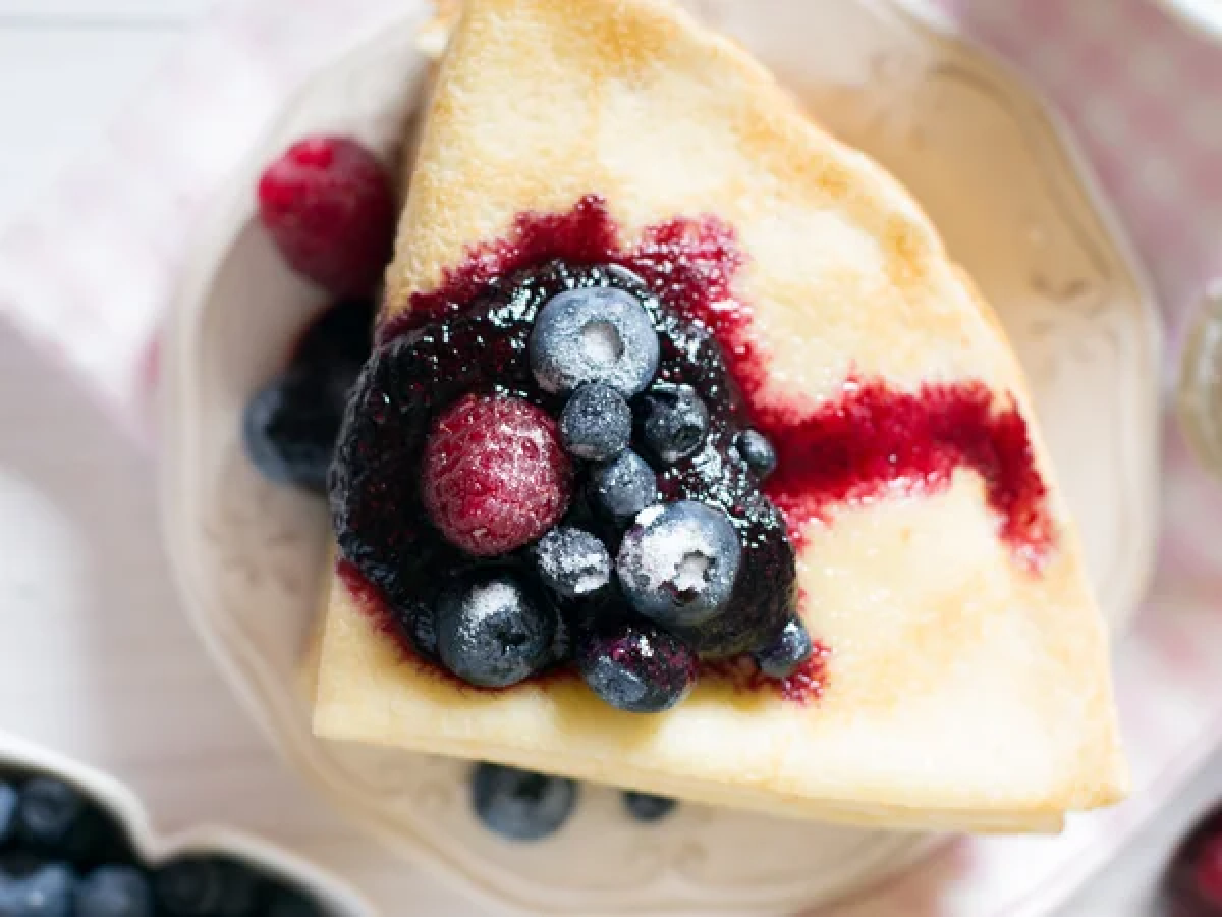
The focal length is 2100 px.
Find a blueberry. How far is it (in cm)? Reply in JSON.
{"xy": [593, 341], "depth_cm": 25.4}
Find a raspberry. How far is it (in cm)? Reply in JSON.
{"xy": [495, 475], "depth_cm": 24.9}
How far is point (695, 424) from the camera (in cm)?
25.6
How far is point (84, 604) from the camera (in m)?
0.330
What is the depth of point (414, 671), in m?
0.271
